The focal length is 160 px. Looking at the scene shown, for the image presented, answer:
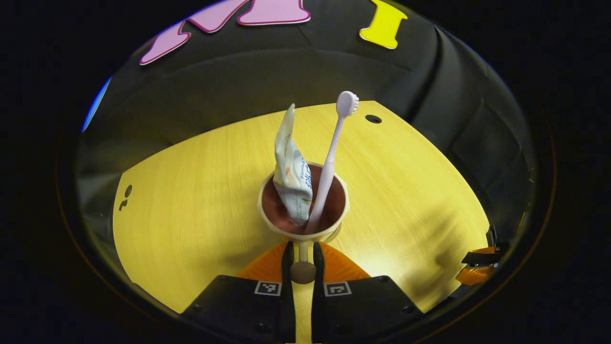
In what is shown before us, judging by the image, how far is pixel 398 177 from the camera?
28.8cm

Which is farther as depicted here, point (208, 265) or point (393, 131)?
point (393, 131)

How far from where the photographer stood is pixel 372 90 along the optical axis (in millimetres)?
410

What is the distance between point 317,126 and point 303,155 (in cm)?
12.3

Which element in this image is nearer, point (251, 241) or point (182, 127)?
point (251, 241)

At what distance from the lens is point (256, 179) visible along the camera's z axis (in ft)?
0.922

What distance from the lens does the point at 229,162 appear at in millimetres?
306

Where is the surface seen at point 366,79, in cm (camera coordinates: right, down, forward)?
(19.0, -34.0, 35.7)

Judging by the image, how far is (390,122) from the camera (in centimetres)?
42.5

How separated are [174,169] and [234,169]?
7.60 inches

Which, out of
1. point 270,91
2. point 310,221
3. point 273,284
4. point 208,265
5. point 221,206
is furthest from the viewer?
point 270,91

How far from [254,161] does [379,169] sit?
267 millimetres

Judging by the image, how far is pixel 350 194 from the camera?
0.265m

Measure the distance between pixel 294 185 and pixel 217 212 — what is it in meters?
0.207

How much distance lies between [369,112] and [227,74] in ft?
1.465

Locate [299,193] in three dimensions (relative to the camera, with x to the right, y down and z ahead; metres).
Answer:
(-0.004, 0.015, 0.117)

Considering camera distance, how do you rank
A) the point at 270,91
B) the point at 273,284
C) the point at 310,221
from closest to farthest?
the point at 273,284, the point at 310,221, the point at 270,91

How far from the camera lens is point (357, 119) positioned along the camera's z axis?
418mm

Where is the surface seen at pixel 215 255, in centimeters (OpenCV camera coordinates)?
(-14.7, 14.7, 18.8)

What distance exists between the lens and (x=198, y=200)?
0.246 m

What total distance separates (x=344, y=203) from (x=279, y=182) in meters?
0.058

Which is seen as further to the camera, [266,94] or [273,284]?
[266,94]

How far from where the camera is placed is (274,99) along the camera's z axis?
1.159 feet
